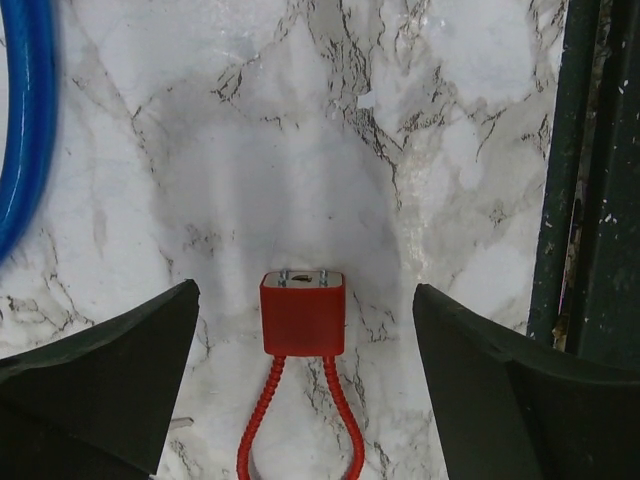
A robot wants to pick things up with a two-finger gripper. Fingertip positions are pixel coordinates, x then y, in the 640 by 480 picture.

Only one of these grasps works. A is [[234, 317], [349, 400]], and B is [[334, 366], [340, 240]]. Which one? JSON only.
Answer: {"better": "B", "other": "slips"}

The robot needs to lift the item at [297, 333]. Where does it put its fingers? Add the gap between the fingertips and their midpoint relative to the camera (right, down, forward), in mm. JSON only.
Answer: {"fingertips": [[237, 308], [367, 307]], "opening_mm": 56, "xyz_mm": [-9, 27, 168]}

